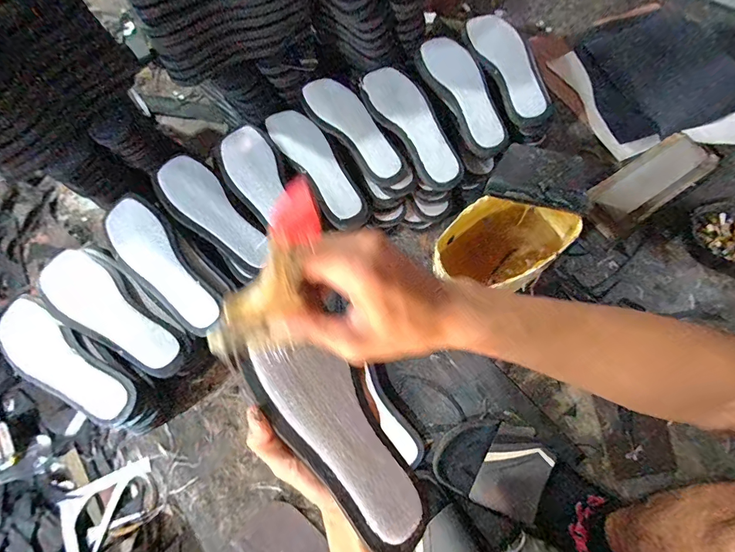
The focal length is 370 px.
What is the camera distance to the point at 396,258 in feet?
0.768

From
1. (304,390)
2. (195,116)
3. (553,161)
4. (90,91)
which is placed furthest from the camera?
(195,116)

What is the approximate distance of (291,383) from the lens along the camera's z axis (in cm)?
29.1

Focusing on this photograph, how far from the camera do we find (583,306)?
279mm

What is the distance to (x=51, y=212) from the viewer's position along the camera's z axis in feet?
2.419

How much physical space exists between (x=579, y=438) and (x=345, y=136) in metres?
0.573

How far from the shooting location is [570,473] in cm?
51.7

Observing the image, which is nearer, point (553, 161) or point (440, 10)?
point (553, 161)

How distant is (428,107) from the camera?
578mm

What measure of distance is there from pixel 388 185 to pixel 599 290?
0.379 m

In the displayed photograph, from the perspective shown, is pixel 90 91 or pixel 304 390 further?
pixel 90 91

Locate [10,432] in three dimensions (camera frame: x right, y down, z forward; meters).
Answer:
(-0.590, 0.258, 0.611)

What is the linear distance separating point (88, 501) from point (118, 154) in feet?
1.916

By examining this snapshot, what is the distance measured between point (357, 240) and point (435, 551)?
1.450 ft

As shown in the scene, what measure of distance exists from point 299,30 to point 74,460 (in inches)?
31.94

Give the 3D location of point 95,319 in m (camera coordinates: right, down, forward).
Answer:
(-0.369, 0.059, 0.502)

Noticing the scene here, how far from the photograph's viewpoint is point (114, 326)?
501mm

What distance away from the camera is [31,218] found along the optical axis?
2.412 ft

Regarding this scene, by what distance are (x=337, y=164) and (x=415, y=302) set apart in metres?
0.383

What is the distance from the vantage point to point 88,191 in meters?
0.630

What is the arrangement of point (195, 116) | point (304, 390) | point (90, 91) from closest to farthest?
point (304, 390)
point (90, 91)
point (195, 116)

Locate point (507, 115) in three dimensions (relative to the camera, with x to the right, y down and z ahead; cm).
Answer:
(22.2, -25.4, 58.6)

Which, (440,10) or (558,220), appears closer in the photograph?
(558,220)
